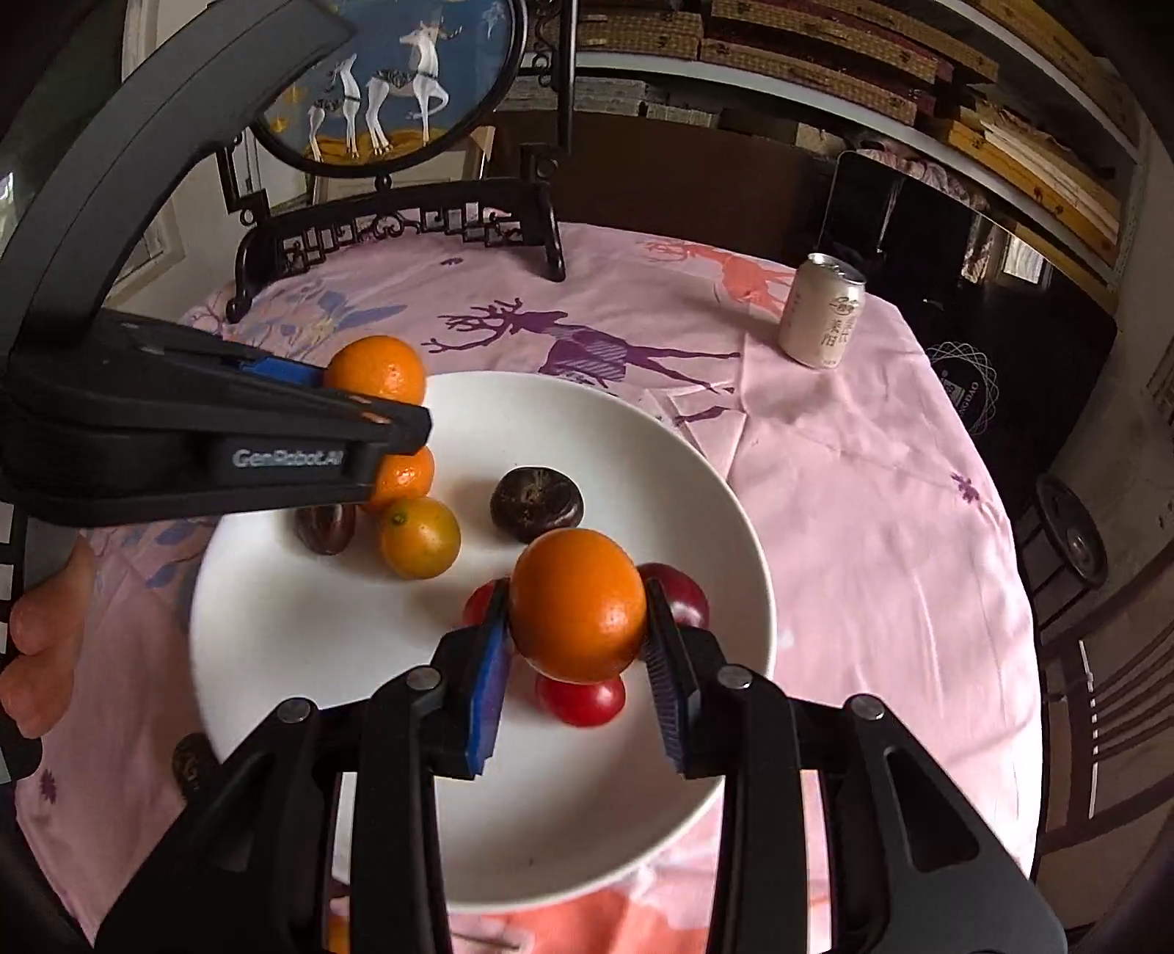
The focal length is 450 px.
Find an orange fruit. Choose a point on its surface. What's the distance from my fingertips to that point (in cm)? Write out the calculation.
Where the fingertips would meet: at (584, 603), depth: about 12.9 cm
Orange fruit: at (577, 591), depth: about 10.0 cm
Ahead = object depth - fingertip depth = 10.0 - 12.9 = -2.9 cm
Right of the fingertips: about -0.2 cm
Down from the fingertips: about -1.1 cm
Distance = sqrt(ahead^2 + right^2 + down^2) = sqrt((-2.9)^2 + (-0.2)^2 + (-1.1)^2) = 3.1 cm
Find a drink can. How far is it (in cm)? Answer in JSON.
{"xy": [825, 303], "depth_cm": 30.1}
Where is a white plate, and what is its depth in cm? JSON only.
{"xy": [564, 809], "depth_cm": 13.1}
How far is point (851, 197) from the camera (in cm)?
69.6
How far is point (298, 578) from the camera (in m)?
0.185
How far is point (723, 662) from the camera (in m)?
0.082
